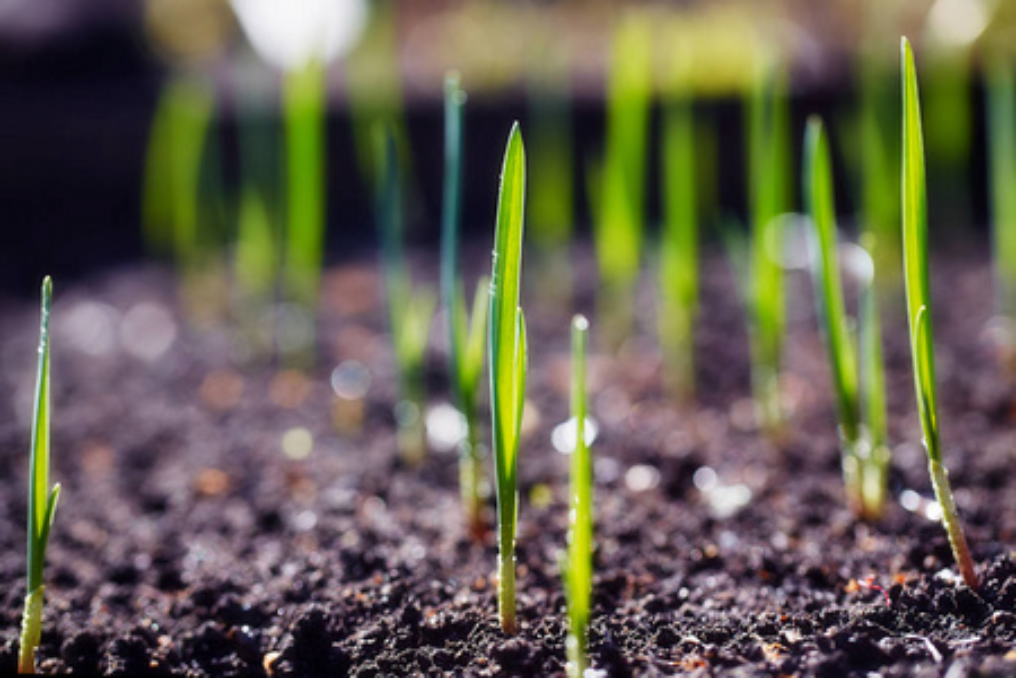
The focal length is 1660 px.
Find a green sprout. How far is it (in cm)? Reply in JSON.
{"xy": [924, 315], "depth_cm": 29.5}
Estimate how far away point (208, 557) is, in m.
0.36
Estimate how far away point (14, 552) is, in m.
0.38
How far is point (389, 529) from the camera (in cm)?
37.2
